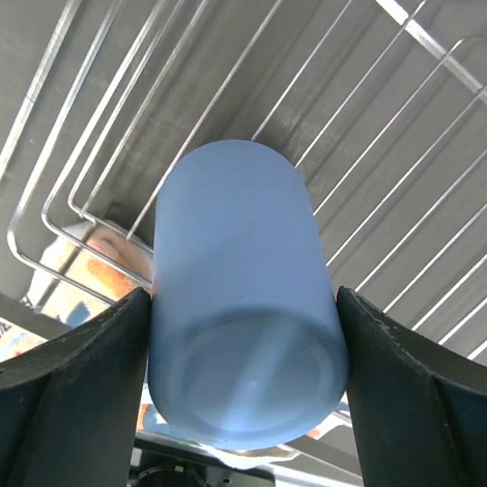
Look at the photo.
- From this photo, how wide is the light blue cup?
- 5.7 centimeters
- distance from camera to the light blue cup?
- 11.6 centimeters
